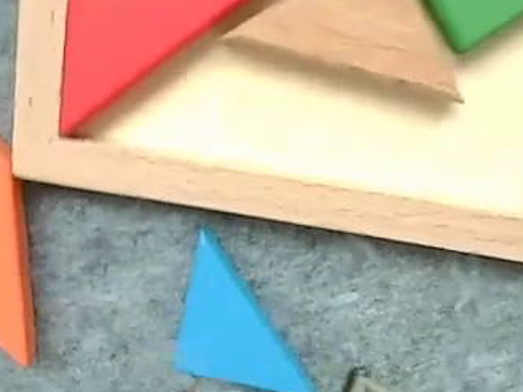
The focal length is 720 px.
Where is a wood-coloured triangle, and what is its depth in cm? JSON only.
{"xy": [359, 15], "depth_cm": 13.7}
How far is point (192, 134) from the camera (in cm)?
15.2
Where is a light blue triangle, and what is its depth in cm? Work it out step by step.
Position in the image: (228, 341)
Opposite edges: (178, 367), (261, 311)
Apparent size = √((261 − 178)² + (367 − 311)²) = 100 px
Real size ≈ 2.4 cm
Depth = focal length × real size / apparent size = 720 × 2.4 / 100 = 17.3 cm
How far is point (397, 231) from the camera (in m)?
0.15
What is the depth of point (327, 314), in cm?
16.9
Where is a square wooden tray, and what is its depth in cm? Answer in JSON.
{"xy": [501, 174], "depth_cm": 15.4}
